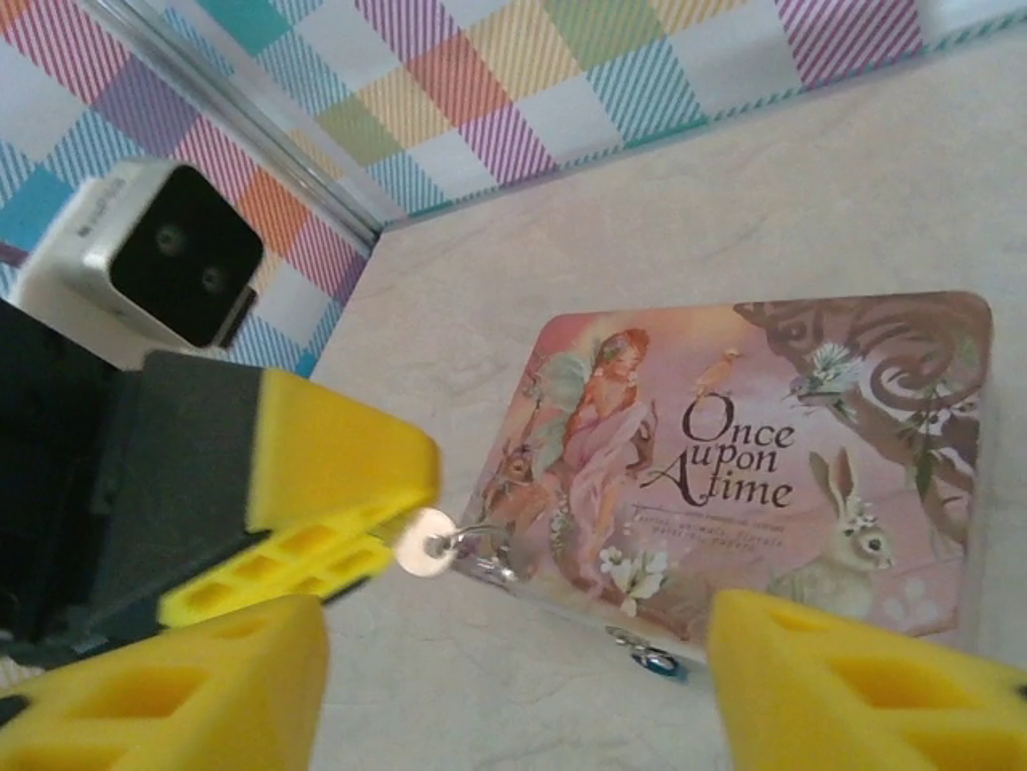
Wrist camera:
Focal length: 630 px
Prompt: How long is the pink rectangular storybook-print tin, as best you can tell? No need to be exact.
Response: 25 centimetres

